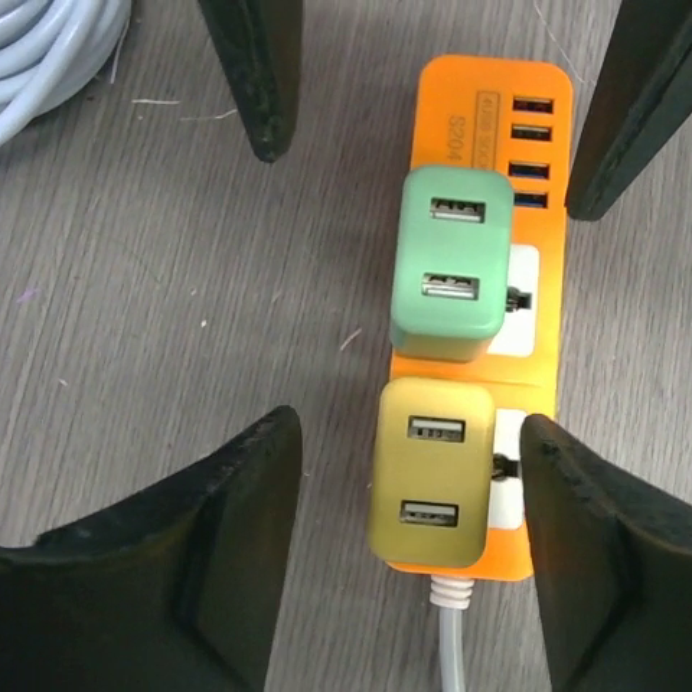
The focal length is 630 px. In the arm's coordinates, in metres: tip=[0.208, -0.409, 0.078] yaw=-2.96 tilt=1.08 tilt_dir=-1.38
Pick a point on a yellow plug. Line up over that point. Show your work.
Yellow plug: at (438, 411)
Where the gripper would land: (408, 424)
Error right in the image: about 0.006 m
Error up in the image: about 0.002 m
Image right, in the arm's axes = (cos(yaw), sin(yaw)) = (cos(-2.96), sin(-2.96)) = (-0.984, -0.181)
Image up, in the arm's axes = (-sin(yaw), cos(yaw)) = (0.181, -0.984)
Move = error right * image right + error up * image up = 0.006 * (-0.984, -0.181) + 0.002 * (0.181, -0.984) = (-0.006, -0.003) m
New position = tip + move = (0.208, -0.409) + (-0.006, -0.003) = (0.202, -0.412) m
Length of the move = sqrt((-0.006)^2 + (-0.003)^2) = 0.007 m
Already lined up (within 0.02 m)? 0.007 < 0.02, so yes
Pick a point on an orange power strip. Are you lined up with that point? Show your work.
Orange power strip: at (493, 107)
Where the gripper would land: (408, 424)
Error right in the image: about 0.025 m
Error up in the image: about 0.100 m
Image right, in the arm's axes = (cos(yaw), sin(yaw)) = (cos(-2.96), sin(-2.96)) = (-0.984, -0.181)
Image up, in the arm's axes = (-sin(yaw), cos(yaw)) = (0.181, -0.984)
Move = error right * image right + error up * image up = 0.025 * (-0.984, -0.181) + 0.100 * (0.181, -0.984) = (-0.006, -0.103) m
New position = tip + move = (0.208, -0.409) + (-0.006, -0.103) = (0.202, -0.512) m
Length of the move = sqrt((-0.006)^2 + (-0.103)^2) = 0.103 m
Lined up (within 0.02 m)? 0.103 >= 0.02, so no
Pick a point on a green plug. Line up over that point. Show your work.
Green plug: at (456, 219)
Where the gripper would land: (408, 424)
Error right in the image: about 0.010 m
Error up in the image: about 0.045 m
Image right, in the arm's axes = (cos(yaw), sin(yaw)) = (cos(-2.96), sin(-2.96)) = (-0.984, -0.181)
Image up, in the arm's axes = (-sin(yaw), cos(yaw)) = (0.181, -0.984)
Move = error right * image right + error up * image up = 0.010 * (-0.984, -0.181) + 0.045 * (0.181, -0.984) = (-0.002, -0.046) m
New position = tip + move = (0.208, -0.409) + (-0.002, -0.046) = (0.206, -0.455) m
Length of the move = sqrt((-0.002)^2 + (-0.046)^2) = 0.046 m
Already lined up (within 0.02 m)? 0.046 >= 0.02, so no
